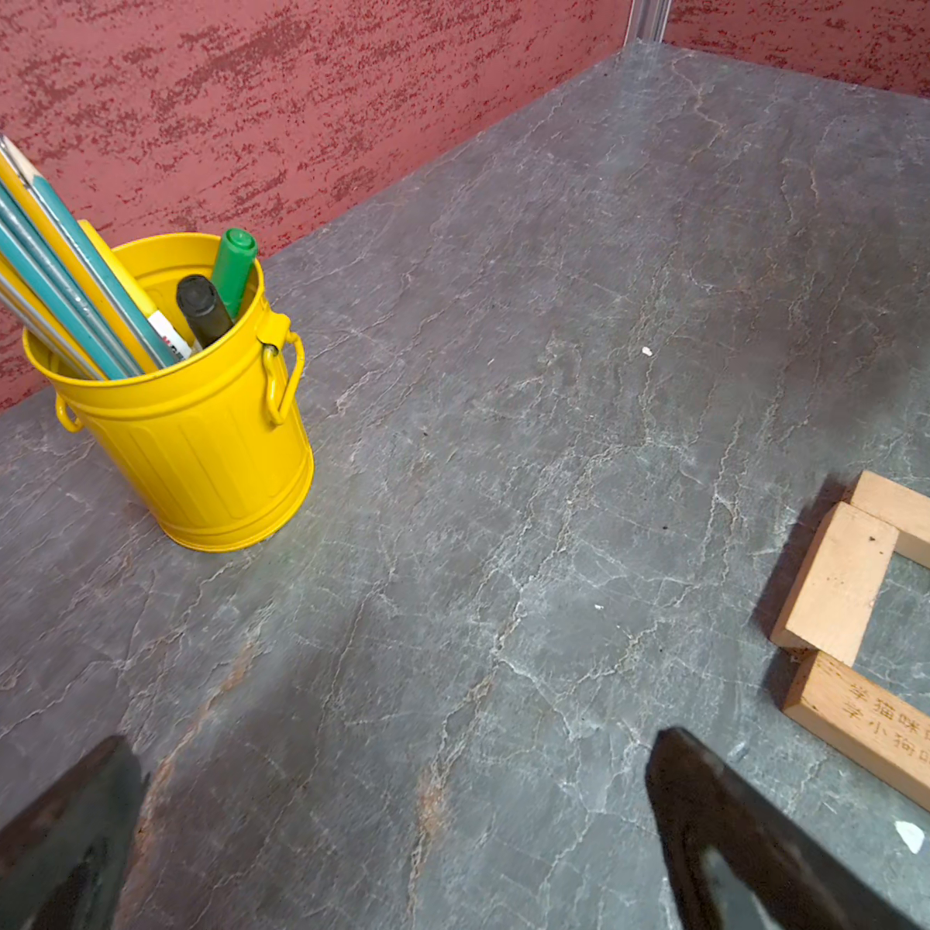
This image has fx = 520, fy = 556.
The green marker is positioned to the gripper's left.
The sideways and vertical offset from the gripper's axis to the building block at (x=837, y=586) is 19.1 centimetres to the right and 5.9 centimetres down.
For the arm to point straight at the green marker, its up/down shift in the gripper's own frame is 6.6 centimetres up.
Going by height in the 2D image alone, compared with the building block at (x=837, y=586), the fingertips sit lower.
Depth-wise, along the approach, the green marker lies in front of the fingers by 15.9 centimetres.
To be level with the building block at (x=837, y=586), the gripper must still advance 11.5 centimetres.
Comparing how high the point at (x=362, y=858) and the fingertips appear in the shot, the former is lower.
